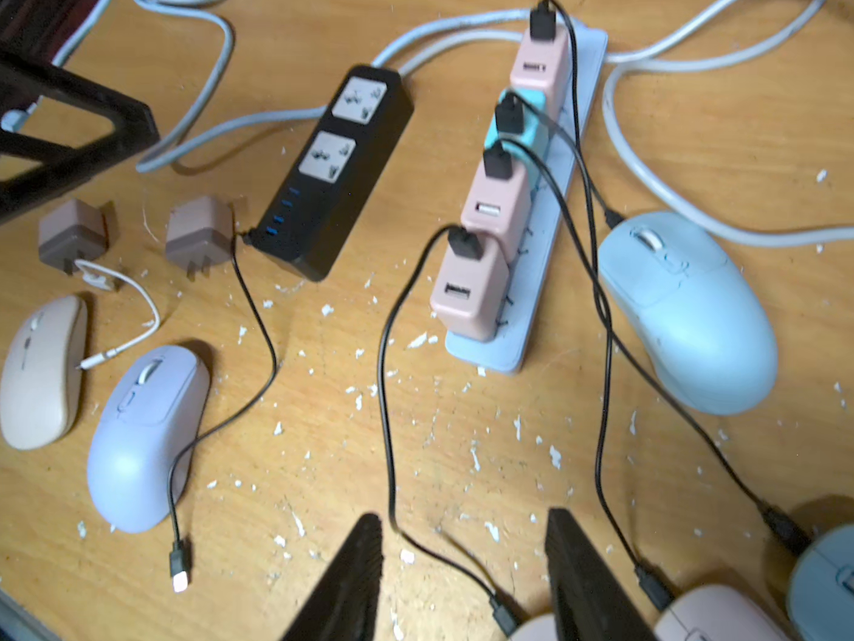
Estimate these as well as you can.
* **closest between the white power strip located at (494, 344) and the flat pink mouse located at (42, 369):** the white power strip
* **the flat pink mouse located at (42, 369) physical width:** 2.3 in
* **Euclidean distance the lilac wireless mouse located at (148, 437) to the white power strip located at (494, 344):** 8.7 in
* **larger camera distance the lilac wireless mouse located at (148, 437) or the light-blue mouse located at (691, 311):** the lilac wireless mouse
